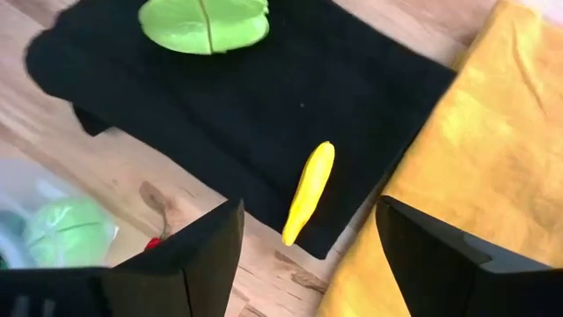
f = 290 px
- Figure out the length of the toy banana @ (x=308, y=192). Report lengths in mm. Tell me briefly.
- Roughly 67 mm.
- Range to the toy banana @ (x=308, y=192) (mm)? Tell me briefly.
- Its depth is about 168 mm.
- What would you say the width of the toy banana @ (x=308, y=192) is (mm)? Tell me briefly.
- About 15 mm across.
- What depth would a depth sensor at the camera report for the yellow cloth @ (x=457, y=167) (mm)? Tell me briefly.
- Its depth is about 168 mm.
